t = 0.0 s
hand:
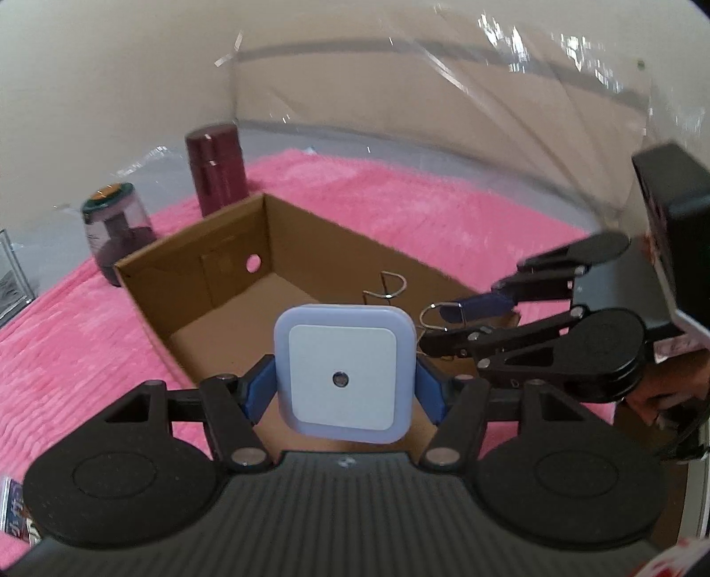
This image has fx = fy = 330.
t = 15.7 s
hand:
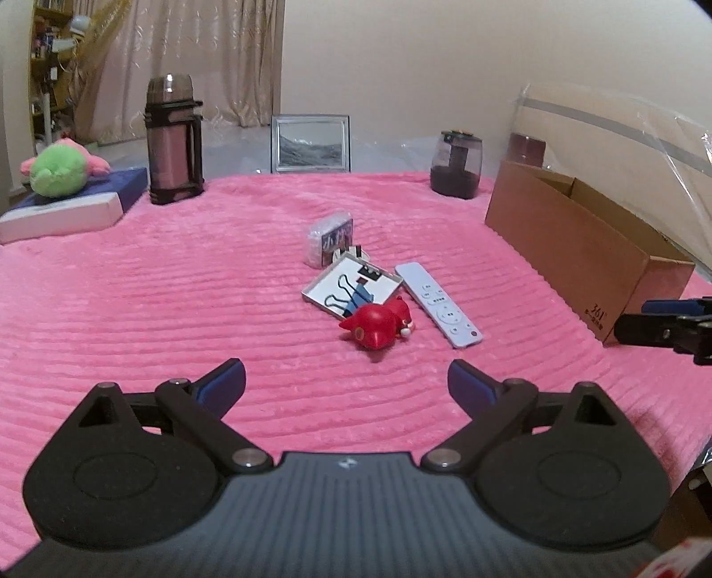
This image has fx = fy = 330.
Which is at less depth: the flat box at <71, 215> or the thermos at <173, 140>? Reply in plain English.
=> Comparing the flat box at <71, 215> and the thermos at <173, 140>, the smaller distance from the camera belongs to the flat box.
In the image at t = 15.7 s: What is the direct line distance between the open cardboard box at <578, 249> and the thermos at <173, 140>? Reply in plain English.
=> The estimated distance from the thermos at <173, 140> to the open cardboard box at <578, 249> is 74.8 centimeters.
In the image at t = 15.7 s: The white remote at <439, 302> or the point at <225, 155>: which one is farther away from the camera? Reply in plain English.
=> Of the white remote at <439, 302> and the point at <225, 155>, the one with the larger depth is the point at <225, 155>.
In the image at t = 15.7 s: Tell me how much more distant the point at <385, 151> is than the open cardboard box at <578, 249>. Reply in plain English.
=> The depth offset of the point at <385, 151> relative to the open cardboard box at <578, 249> is 82.1 centimeters.
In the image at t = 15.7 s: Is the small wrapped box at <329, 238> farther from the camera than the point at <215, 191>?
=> no
